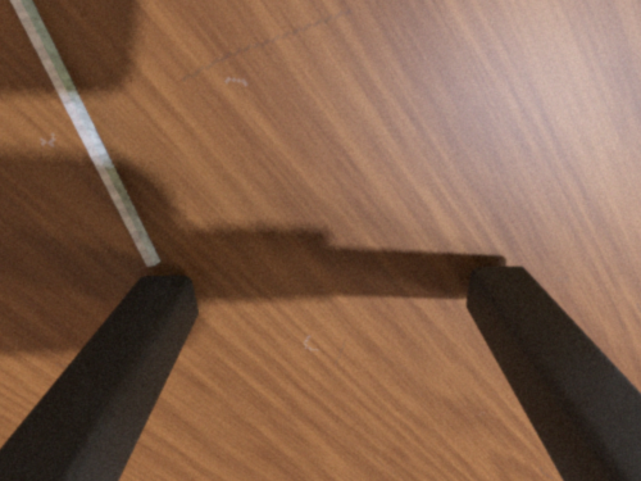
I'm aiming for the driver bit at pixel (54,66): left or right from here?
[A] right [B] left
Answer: B
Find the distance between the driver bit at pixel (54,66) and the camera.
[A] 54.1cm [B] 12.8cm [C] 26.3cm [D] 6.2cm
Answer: D
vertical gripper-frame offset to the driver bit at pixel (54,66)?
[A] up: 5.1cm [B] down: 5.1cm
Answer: A
